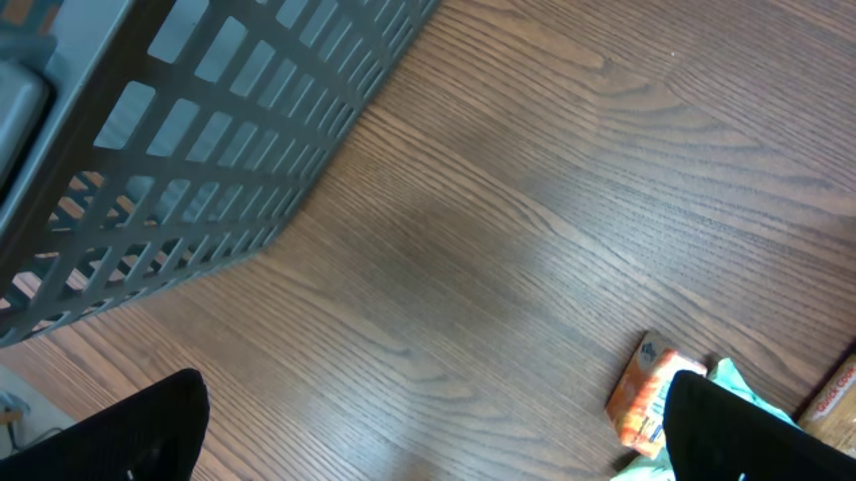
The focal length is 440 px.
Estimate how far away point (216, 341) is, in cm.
40.7
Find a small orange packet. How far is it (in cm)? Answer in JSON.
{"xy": [637, 401], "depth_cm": 29.7}
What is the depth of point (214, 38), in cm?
16.6
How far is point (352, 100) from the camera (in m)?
0.326
